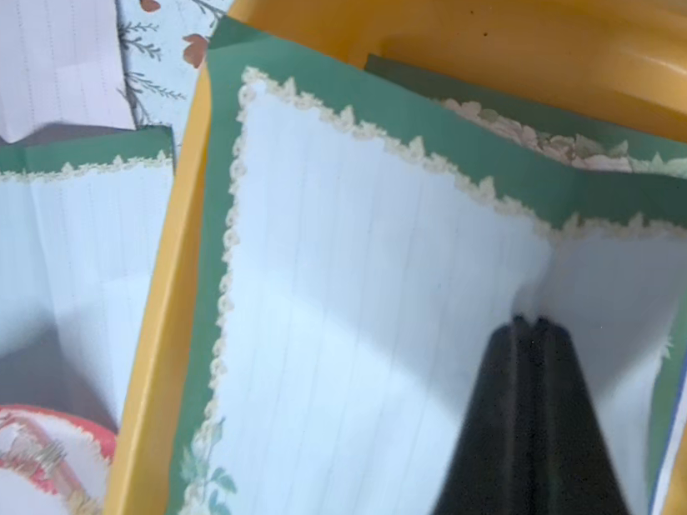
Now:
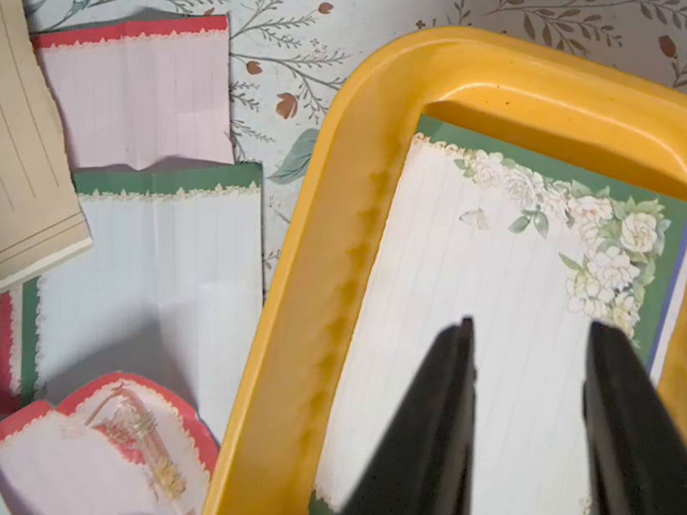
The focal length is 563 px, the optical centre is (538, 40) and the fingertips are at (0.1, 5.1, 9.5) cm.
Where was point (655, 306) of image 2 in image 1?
out of view
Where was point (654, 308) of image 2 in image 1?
out of view
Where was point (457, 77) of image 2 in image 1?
[412, 0]
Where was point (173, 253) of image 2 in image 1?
[65, 245]
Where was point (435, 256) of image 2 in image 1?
[387, 243]
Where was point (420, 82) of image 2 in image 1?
[361, 9]
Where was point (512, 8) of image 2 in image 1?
out of view
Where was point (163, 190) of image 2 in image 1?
[44, 167]
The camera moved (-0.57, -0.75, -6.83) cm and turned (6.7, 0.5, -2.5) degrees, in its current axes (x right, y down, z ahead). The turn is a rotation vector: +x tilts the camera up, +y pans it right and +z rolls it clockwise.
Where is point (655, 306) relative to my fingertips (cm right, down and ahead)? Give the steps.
Match in image 1: out of view, so can't triangulate
Depth by eye: about 23.5 cm
Right of the camera: about 4.9 cm
Down from the camera: about 10.4 cm
From the fingertips = (right, down, depth) - fingertips = (4.9, 10.4, 23.5) - (0.1, 5.1, 9.5) = (4.8, 5.3, 14.0) cm
Between the fingers? no
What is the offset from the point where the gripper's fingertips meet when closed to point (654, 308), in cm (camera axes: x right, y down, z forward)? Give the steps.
Match in image 1: out of view, so can't triangulate
Depth by eye: about 23.5 cm
Right of the camera: about 4.8 cm
Down from the camera: about 10.5 cm
From the fingertips = (right, down, depth) - fingertips = (4.8, 10.5, 23.5) - (0.1, 5.1, 9.5) = (4.7, 5.4, 14.0) cm
Between the fingers? no
